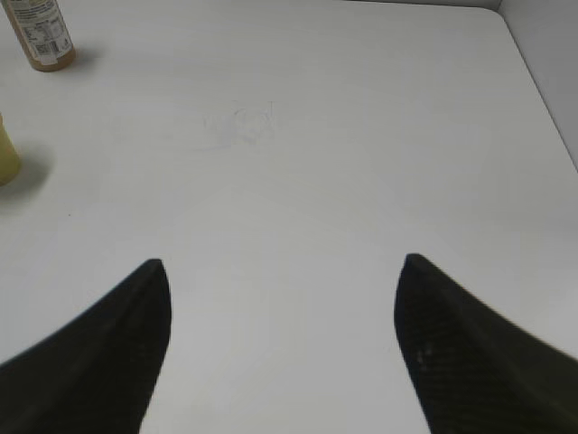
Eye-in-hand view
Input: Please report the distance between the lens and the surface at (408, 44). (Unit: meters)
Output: 0.562
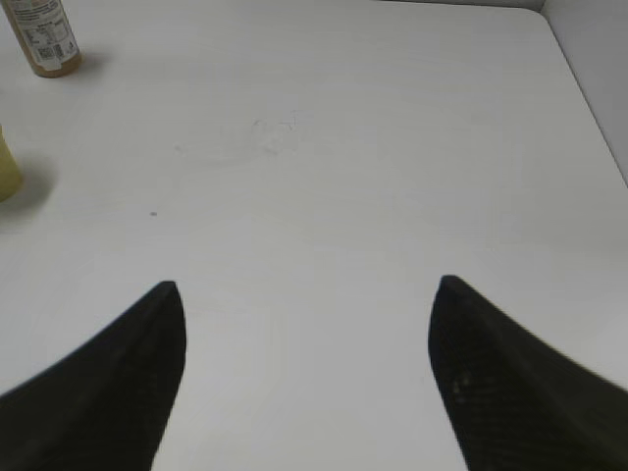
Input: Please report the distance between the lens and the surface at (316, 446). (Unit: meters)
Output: 0.296
